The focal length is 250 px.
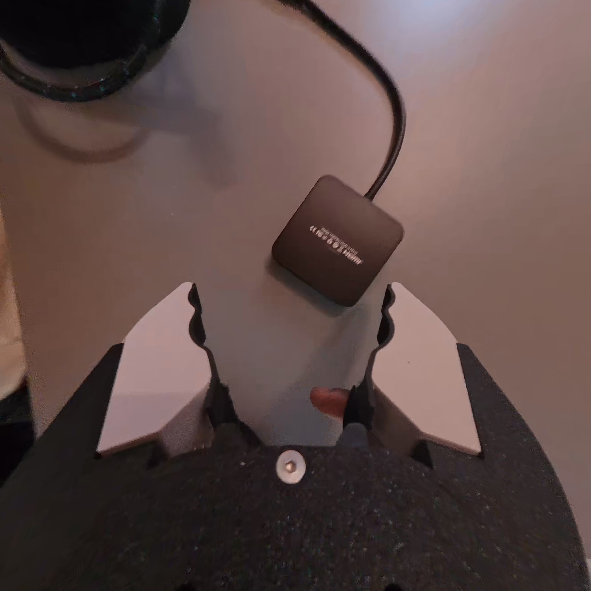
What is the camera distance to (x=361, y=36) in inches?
6.13

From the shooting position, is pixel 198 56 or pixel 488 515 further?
pixel 198 56

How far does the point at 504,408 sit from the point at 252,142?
0.177m

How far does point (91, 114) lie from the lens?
0.511ft

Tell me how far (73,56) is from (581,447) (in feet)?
1.327

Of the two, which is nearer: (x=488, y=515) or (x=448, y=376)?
(x=488, y=515)

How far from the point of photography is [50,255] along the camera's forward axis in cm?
15.7

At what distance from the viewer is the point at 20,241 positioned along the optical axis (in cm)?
15.7

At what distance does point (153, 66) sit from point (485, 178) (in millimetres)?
222

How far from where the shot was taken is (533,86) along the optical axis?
0.515ft

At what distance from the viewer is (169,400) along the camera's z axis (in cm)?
6.6

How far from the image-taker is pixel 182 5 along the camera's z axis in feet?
0.490

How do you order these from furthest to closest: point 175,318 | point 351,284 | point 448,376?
1. point 351,284
2. point 175,318
3. point 448,376

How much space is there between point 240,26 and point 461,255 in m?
0.201

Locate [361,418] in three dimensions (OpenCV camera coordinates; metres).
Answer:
(0.028, 0.053, 0.107)

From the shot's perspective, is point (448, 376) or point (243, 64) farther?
point (243, 64)

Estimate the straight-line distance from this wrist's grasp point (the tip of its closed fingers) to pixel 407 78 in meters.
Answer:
0.148

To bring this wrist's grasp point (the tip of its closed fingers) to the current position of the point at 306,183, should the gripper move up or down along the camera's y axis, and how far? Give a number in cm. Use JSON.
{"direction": "up", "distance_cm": 6.4}

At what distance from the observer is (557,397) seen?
0.163 metres

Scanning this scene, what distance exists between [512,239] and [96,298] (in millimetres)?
269

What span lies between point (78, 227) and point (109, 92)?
80 mm

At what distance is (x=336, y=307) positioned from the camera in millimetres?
161

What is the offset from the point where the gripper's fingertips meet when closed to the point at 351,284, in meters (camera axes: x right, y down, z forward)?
(0.035, 0.001, 0.003)

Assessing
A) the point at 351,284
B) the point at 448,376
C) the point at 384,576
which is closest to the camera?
the point at 384,576

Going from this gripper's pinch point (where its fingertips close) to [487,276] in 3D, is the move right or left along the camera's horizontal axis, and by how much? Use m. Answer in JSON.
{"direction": "right", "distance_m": 0.126}

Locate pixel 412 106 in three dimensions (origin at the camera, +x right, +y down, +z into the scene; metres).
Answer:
(0.074, -0.120, 0.157)

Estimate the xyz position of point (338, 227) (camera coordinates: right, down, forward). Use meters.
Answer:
(0.025, -0.040, 0.146)
